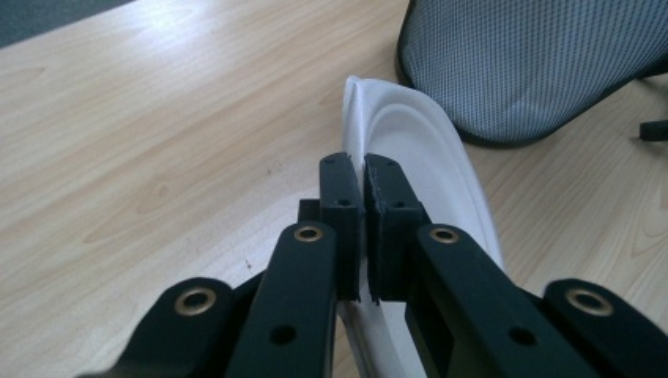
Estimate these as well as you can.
Q1. What distance is the plate seen at (426, 148) from the camera at?
A1. around 19.3 cm

Q2. What distance is there between the plate seen at (426, 148) and the bin seen at (526, 63)?
A2. around 12.5 cm

Q3. How far is the surface at (378, 133) from the surface at (605, 303)?
A3. around 12.8 cm

Q4. How far apart, point to point, are the surface at (211, 126) and the surface at (432, 328)?
A4. around 27.4 cm

Q5. Give me the depth of the bin seen at (526, 63).
A5. around 24.9 cm

Q6. Which is the more faraway one, the surface at (211, 126) or the surface at (605, 303)?
A6. the surface at (211, 126)

Q7. Check if the surface at (265, 44) is closer to camera than the surface at (588, 104).
A7. no

Q8. How far away from the viewer does the surface at (432, 328) sit?
A8. around 7.3 cm

